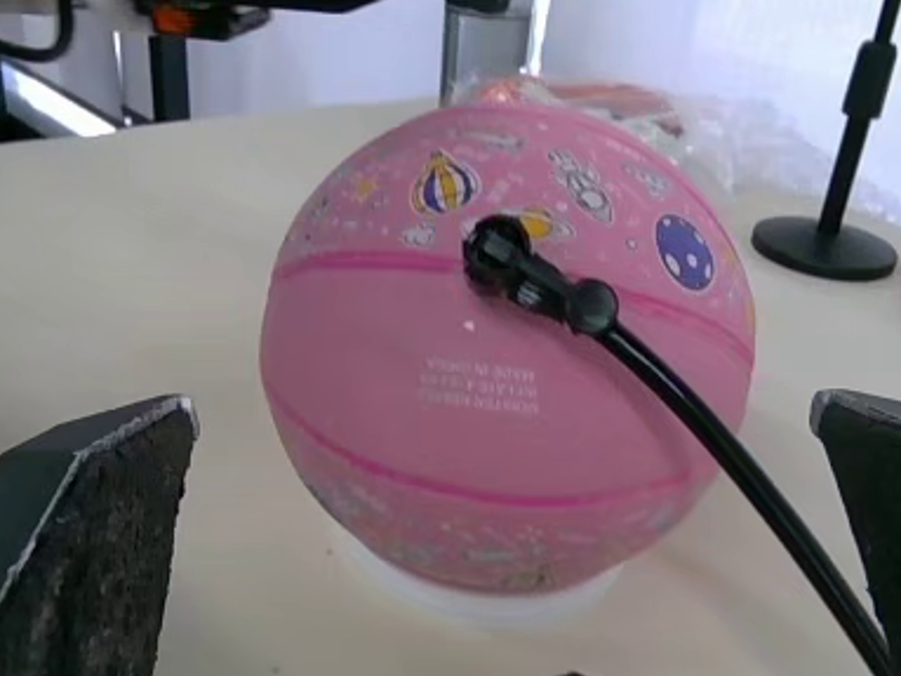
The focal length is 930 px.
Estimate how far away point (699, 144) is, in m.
0.722
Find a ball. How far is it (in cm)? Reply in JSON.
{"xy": [471, 436], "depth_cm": 26.6}
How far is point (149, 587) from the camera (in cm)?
8.7
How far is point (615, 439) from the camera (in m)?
0.268
